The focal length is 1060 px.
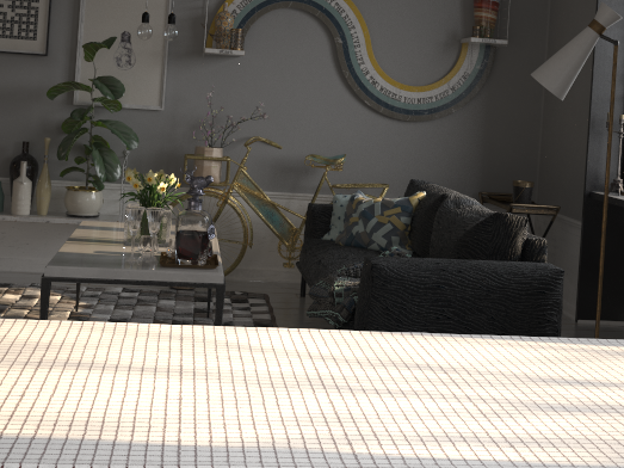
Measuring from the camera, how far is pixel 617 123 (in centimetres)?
629

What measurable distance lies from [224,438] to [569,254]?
214 inches

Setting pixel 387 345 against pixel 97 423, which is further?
pixel 387 345

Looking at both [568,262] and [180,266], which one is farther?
[568,262]

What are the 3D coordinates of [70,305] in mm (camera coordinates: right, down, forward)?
(-1320, 379, 5957)

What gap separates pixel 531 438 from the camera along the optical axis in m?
1.59

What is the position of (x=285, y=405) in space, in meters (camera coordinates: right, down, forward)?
(-0.04, 0.26, 1.68)

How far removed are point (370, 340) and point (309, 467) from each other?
745 millimetres

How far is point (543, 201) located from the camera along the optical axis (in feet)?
23.5

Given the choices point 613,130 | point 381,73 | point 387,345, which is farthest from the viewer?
point 381,73

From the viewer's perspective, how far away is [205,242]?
4.49 m

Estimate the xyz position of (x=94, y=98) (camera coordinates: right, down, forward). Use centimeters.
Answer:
(-139, -86, 674)

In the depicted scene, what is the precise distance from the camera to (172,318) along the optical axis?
581 centimetres

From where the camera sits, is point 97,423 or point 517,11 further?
point 517,11

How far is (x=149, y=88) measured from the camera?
271 inches

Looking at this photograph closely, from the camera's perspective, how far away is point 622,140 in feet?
20.7

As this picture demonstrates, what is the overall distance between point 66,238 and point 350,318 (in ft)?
9.54

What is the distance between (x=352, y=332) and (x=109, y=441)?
0.81 metres

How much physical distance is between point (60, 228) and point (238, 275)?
1.19 m

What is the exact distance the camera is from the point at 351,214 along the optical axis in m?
6.13

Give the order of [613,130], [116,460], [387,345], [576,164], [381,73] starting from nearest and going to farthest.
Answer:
1. [116,460]
2. [387,345]
3. [613,130]
4. [576,164]
5. [381,73]

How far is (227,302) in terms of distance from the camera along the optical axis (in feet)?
20.7

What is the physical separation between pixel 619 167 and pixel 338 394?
15.7 ft
